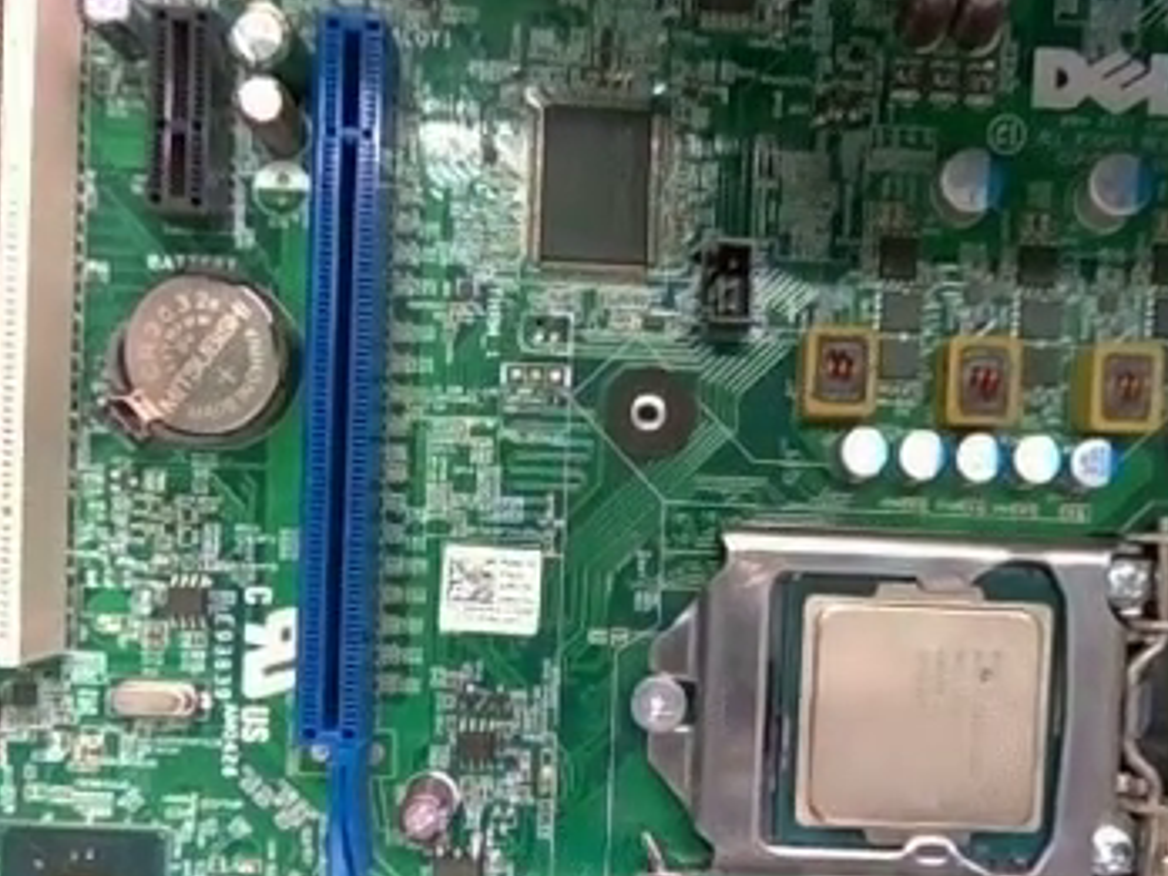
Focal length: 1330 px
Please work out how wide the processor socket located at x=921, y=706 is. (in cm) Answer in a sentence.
To grasp the processor socket located at x=921, y=706, the gripper must open about 3.2 centimeters.
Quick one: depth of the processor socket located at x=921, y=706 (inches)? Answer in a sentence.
Along the camera's viewing axis, the processor socket located at x=921, y=706 is 6.8 inches out.
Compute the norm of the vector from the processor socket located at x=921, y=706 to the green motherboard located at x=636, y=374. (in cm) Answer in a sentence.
The real-world distance between the processor socket located at x=921, y=706 and the green motherboard located at x=636, y=374 is approximately 5.7 centimeters.
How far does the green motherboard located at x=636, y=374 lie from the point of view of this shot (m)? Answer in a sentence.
The green motherboard located at x=636, y=374 lies at roughly 0.174 meters from the camera.
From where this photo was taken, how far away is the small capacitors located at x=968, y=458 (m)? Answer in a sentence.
From the viewpoint of this photo, the small capacitors located at x=968, y=458 is 0.169 meters away.
